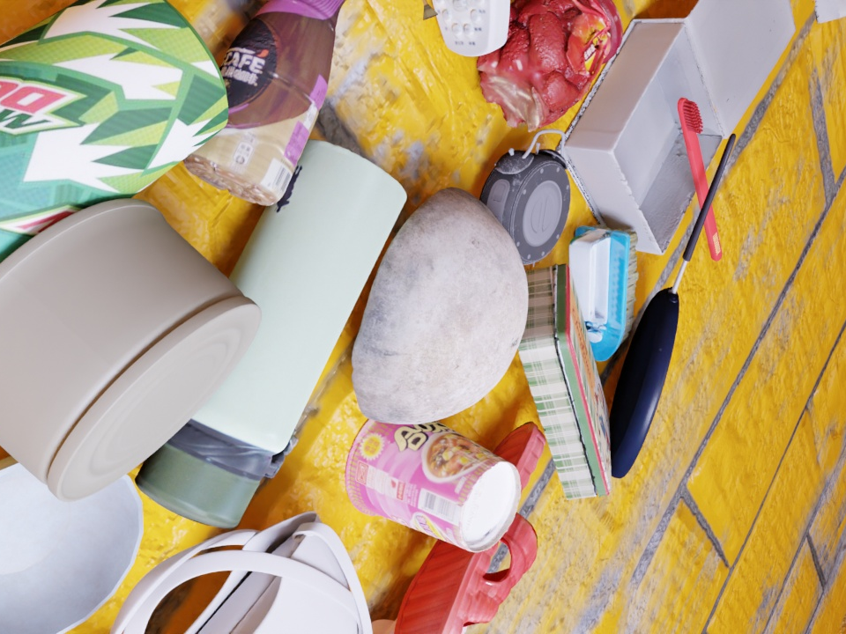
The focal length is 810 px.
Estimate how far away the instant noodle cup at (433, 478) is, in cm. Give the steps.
Opposite edges: (349, 450), (517, 511)
True size across the view: about 13.7 cm
Apparent size = sqrt((517 - 349)^2 + (511 - 450)^2) = 179 px
Depth = focal length * true size / apparent size = 810 * 13.7 / 179 = 62.0 cm
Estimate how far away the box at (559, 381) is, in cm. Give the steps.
Opposite edges: (530, 270), (597, 496)
True size across the view: about 21.4 cm
Apparent size = sqrt((597 - 530)^2 + (496 - 270)^2) = 236 px
Depth = focal length * true size / apparent size = 810 * 21.4 / 236 = 73.4 cm
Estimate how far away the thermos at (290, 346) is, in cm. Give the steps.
Opposite edges: (357, 154), (185, 517)
True size across the view: about 24.5 cm
Apparent size = sqrt((357 - 185)^2 + (517 - 154)^2) = 402 px
Depth = focal length * true size / apparent size = 810 * 24.5 / 402 = 49.4 cm
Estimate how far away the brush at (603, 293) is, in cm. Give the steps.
Opposite edges: (601, 227), (601, 361)
True size across the view: about 13.0 cm
Apparent size = 361 - 227 = 134 px
Depth = focal length * true size / apparent size = 810 * 13.0 / 134 = 78.6 cm
